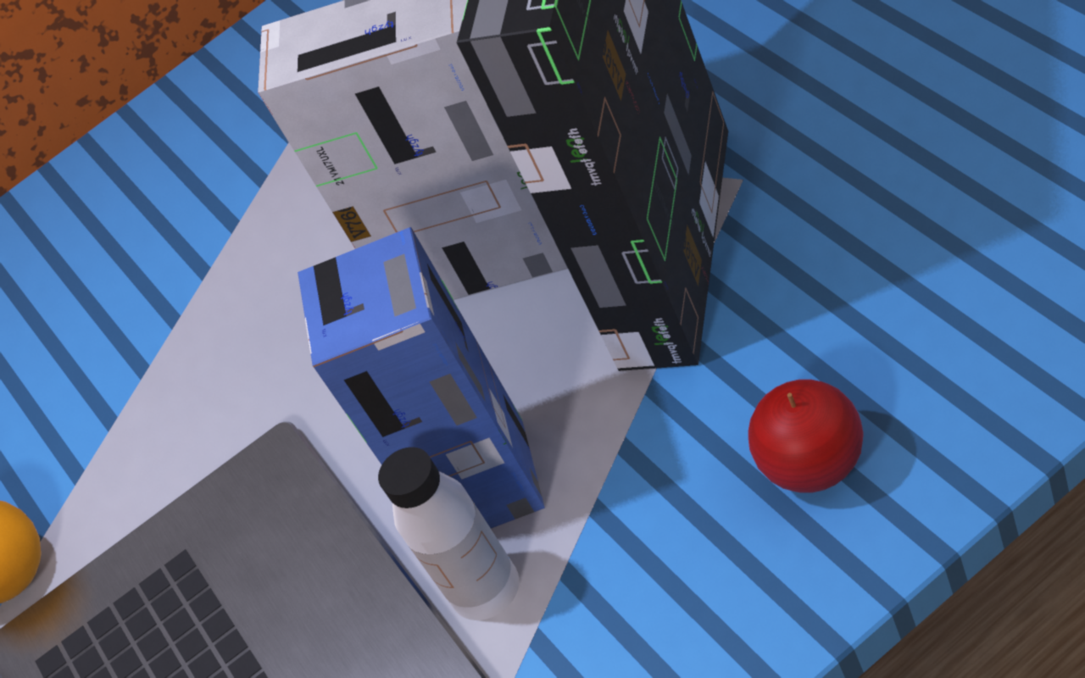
[INFO] camera proximity the spot at (237, 511) vs the box at (417, 372): the box at (417, 372)
[INFO] the spot at (427, 345) or the spot at (649, 363) farther away: the spot at (649, 363)
[INFO] 3D distance between the spot at (649, 363) and the bottle at (448, 535): 194 millimetres
[INFO] lens-to-bottle at (448, 535) distance: 986 millimetres
[INFO] Euclidean the box at (417, 372)–the spot at (913, 460): 278 millimetres
[INFO] distance from camera to the spot at (490, 449): 1033 millimetres
[INFO] the spot at (821, 146) camera depth: 1187 millimetres
[INFO] measured depth of the spot at (366, 469): 1145 millimetres
